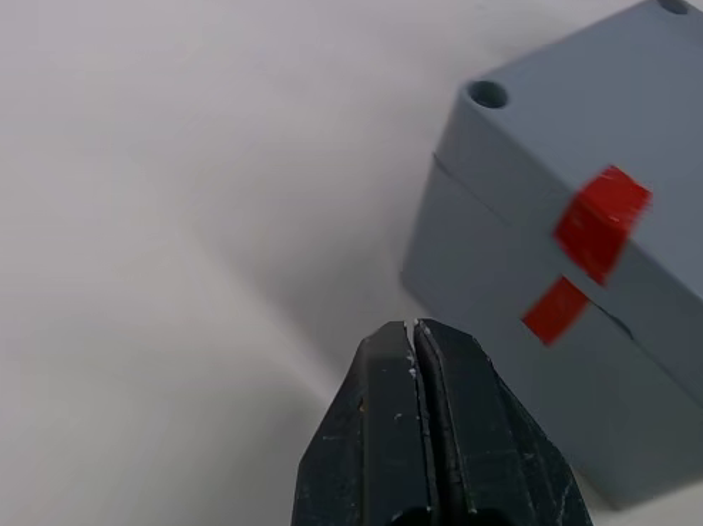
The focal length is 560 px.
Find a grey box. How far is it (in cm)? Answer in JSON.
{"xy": [678, 378], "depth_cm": 9.3}
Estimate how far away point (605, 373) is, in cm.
10.5
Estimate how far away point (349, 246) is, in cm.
15.0
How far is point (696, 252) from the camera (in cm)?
8.8
